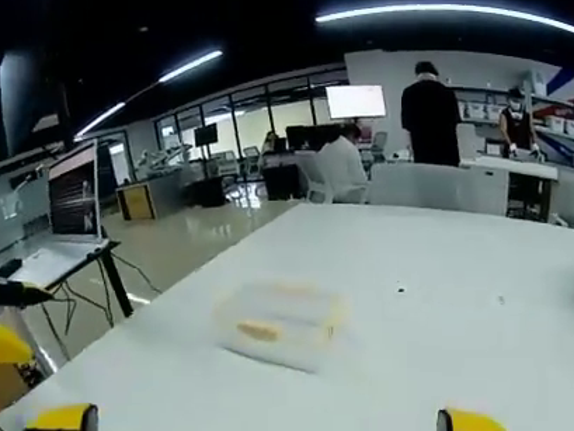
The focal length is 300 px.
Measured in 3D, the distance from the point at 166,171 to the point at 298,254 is 5.01 m.
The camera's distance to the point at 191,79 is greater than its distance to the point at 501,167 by 3.20 m.
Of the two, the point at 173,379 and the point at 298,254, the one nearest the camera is the point at 173,379.
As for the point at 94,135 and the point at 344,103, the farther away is the point at 94,135.
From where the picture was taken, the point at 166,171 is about 5.14 m away.
